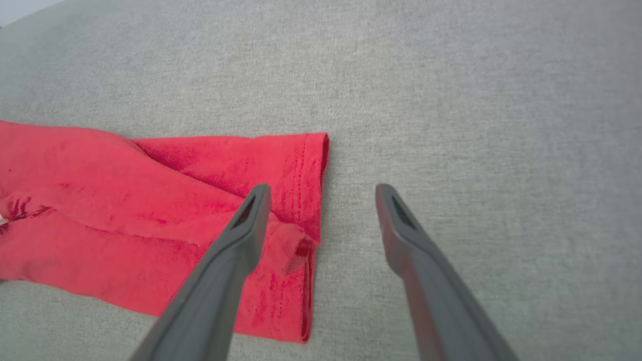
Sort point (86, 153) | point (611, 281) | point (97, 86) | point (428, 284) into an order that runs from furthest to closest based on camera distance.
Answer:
1. point (97, 86)
2. point (86, 153)
3. point (611, 281)
4. point (428, 284)

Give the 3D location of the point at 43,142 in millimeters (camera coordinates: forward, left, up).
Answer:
(224, 239, 33)

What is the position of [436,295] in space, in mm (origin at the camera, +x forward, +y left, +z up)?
(68, -29, -29)

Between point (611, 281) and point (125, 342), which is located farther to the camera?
point (125, 342)

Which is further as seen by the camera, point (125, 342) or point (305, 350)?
point (125, 342)

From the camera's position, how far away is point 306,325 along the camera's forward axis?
15.5 centimetres

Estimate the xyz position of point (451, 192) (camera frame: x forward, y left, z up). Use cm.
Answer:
(16.0, -7.6, -0.7)

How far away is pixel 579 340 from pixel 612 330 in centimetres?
1.6

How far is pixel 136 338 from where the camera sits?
0.600 ft

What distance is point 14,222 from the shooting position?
0.713 ft

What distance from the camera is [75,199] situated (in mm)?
202

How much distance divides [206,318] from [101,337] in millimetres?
201

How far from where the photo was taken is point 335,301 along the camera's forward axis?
158 mm

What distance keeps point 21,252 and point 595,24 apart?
0.46 m

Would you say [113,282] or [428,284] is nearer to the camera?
[428,284]

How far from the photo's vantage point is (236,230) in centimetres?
8.4

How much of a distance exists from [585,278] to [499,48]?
148mm

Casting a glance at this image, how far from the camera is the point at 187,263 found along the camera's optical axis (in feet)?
0.57

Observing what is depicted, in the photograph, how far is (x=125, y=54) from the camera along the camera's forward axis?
275 millimetres

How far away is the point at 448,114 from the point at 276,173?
0.378 feet

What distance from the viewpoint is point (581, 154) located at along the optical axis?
0.15 metres

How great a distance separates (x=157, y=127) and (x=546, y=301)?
11.18 inches

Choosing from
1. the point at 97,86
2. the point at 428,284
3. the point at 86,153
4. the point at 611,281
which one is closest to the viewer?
the point at 428,284
